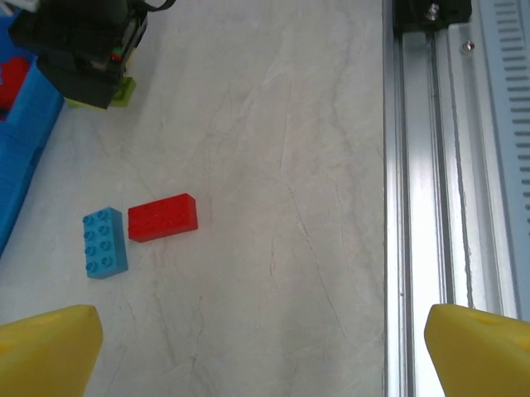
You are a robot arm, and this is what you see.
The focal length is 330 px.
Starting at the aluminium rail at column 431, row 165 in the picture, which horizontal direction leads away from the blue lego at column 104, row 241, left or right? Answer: right
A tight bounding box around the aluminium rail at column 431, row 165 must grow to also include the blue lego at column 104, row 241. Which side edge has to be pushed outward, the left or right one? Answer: left
